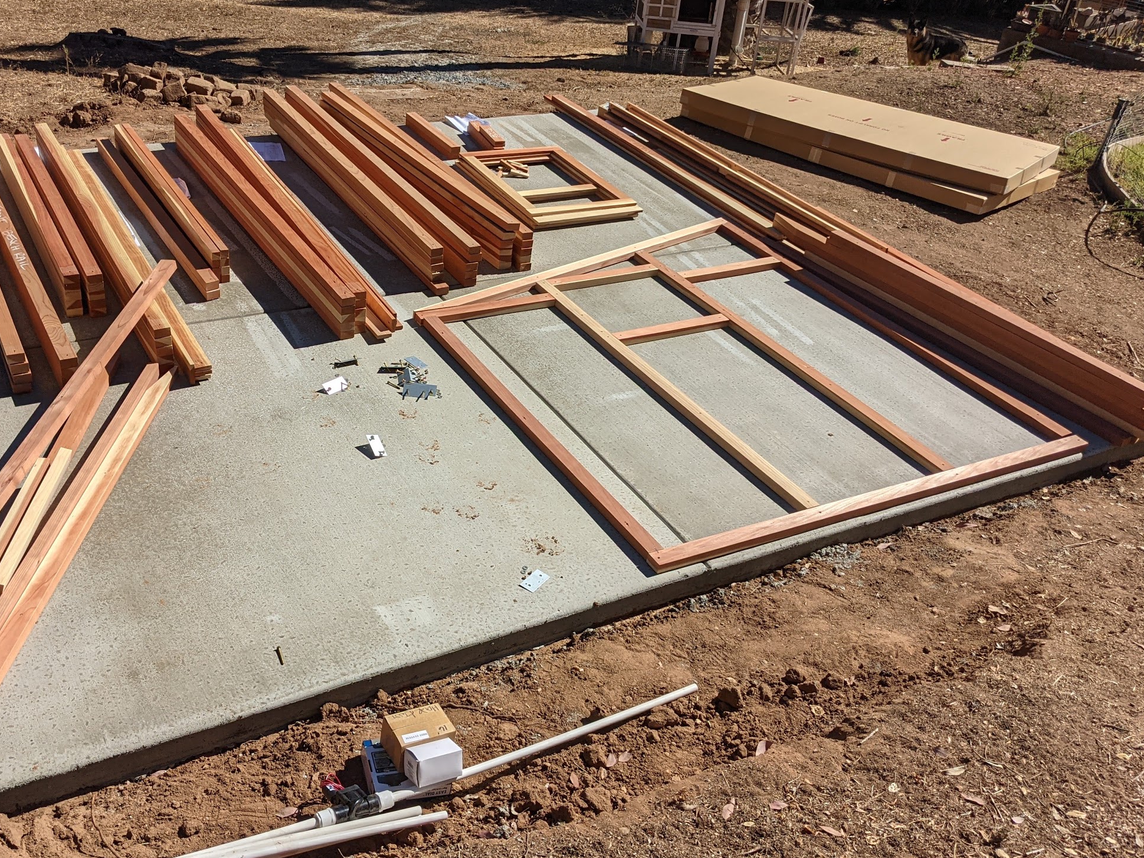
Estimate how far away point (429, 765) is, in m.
4.297
